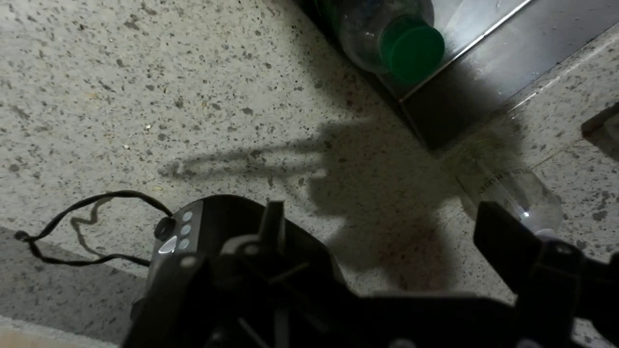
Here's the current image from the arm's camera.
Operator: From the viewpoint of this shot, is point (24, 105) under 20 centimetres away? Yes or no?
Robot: no
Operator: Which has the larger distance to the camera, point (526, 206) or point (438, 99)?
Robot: point (438, 99)
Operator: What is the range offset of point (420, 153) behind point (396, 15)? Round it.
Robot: 19 centimetres
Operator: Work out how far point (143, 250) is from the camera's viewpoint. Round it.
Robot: 49 centimetres
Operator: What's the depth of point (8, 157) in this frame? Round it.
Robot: 37 centimetres
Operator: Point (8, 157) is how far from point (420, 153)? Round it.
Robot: 46 centimetres
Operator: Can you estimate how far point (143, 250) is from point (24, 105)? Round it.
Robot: 23 centimetres
